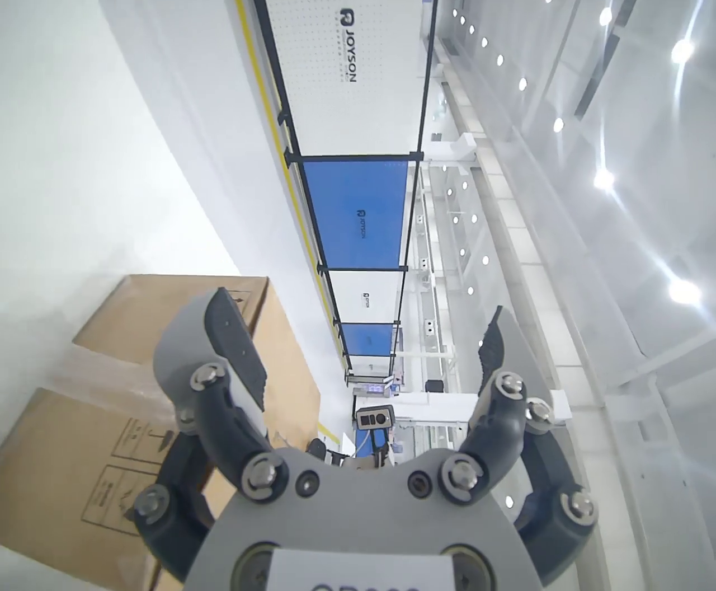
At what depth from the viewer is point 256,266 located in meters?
1.849

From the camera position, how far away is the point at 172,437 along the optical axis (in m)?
0.170

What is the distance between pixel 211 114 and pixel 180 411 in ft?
5.624

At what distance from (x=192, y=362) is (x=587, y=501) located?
113mm

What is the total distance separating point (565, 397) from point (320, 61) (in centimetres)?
616.4

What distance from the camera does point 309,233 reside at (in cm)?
298.0

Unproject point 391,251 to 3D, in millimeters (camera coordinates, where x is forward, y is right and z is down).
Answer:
(3177, 336, -526)

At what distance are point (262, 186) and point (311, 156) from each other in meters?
0.658

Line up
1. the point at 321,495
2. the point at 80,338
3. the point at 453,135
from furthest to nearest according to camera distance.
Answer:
the point at 453,135 → the point at 80,338 → the point at 321,495

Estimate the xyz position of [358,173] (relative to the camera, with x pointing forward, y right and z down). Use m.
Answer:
(2.396, -0.049, -1.103)

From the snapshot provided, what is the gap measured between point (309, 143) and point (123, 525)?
2520 millimetres

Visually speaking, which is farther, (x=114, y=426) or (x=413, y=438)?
(x=413, y=438)

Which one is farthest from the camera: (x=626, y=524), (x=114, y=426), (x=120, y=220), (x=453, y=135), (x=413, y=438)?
(x=453, y=135)

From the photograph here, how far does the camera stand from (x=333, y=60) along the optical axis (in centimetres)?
173.6

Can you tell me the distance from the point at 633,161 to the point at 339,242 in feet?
15.691

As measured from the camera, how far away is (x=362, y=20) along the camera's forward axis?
1.552 meters

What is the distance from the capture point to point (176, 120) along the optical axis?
108.7 centimetres

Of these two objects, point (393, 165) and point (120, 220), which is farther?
point (393, 165)

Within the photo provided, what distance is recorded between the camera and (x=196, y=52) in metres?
1.158

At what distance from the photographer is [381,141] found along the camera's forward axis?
7.088 ft

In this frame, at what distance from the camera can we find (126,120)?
26.7 cm

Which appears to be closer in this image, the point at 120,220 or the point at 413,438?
the point at 120,220

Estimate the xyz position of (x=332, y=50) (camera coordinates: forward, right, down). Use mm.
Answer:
(1696, -212, -1631)
